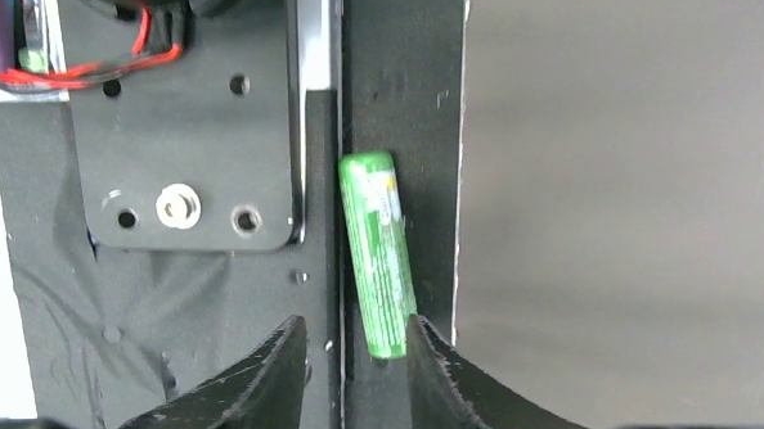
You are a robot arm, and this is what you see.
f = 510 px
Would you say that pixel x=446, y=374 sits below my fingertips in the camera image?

Yes.

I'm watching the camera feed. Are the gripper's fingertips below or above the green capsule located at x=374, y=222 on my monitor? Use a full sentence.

The gripper's fingertips appear below the green capsule located at x=374, y=222 in the photo.

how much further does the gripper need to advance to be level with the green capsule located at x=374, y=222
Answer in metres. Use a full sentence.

In the gripper's forward direction, the gap from the tips to the green capsule located at x=374, y=222 measures 0.032 metres.

